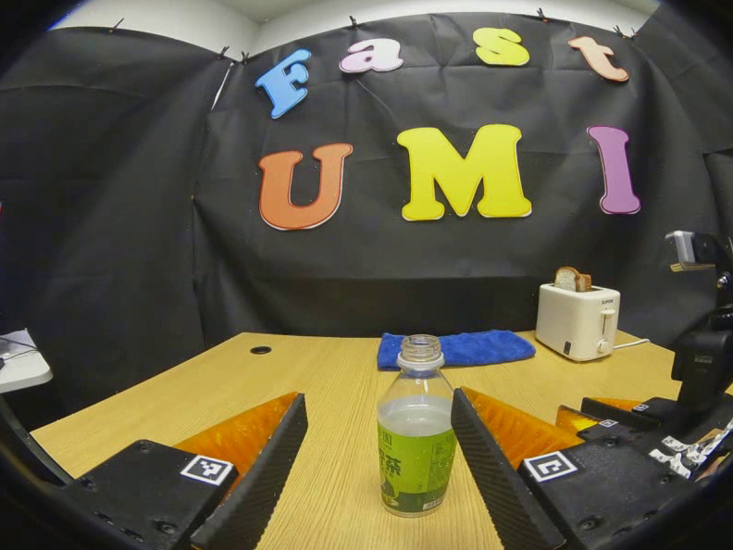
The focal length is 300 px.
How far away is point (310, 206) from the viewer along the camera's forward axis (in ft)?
2.501

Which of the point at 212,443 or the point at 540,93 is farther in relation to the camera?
the point at 540,93

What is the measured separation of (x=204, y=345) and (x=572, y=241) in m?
1.099

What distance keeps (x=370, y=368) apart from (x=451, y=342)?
0.184m

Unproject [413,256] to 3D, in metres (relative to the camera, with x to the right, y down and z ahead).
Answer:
(0.110, -0.051, 0.689)

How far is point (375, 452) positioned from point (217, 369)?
15.33 inches

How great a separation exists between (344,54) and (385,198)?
0.694 metres

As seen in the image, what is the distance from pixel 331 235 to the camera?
741mm

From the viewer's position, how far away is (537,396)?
0.361 meters

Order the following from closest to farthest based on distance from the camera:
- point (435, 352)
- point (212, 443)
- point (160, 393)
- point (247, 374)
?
point (212, 443), point (435, 352), point (160, 393), point (247, 374)

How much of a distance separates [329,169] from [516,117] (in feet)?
1.799

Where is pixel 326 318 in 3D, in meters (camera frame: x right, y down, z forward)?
(-0.106, 0.131, 0.762)

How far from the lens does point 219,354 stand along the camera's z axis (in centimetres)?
61.3

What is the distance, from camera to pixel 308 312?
0.770m

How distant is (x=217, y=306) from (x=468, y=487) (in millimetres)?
851

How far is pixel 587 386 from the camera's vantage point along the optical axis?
0.361 metres

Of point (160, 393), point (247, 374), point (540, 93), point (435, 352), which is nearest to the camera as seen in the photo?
point (435, 352)

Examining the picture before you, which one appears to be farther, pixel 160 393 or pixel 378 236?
pixel 378 236

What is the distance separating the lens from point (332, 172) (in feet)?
2.474

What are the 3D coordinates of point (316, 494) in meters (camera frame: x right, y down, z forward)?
(-0.051, 0.242, 0.209)

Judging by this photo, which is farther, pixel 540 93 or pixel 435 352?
pixel 540 93

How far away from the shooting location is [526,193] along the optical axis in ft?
2.053

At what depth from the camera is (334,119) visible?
0.774 meters
